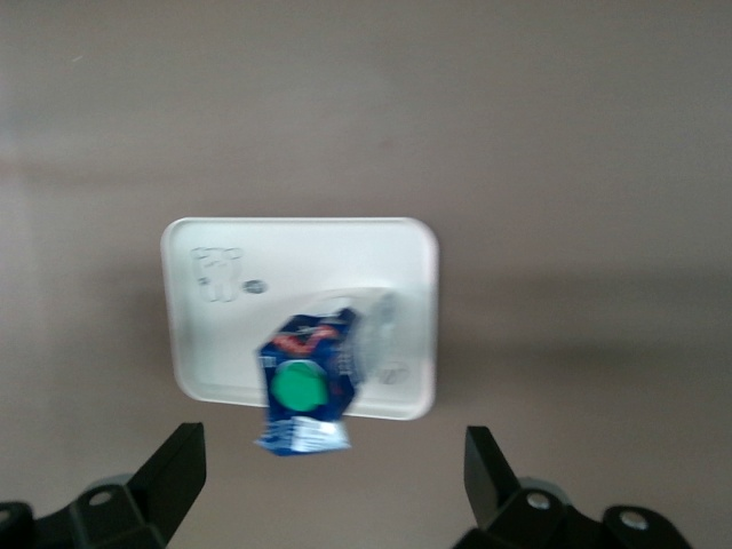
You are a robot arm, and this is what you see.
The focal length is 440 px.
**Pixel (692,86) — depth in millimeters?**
380 millimetres

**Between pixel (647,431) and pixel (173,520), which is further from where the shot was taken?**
pixel (647,431)

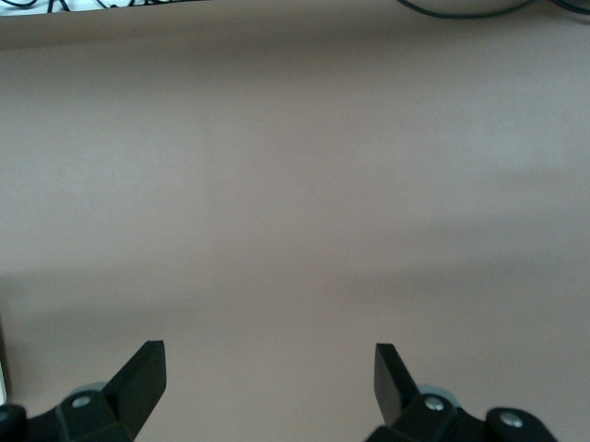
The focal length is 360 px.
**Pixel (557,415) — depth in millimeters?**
580 millimetres

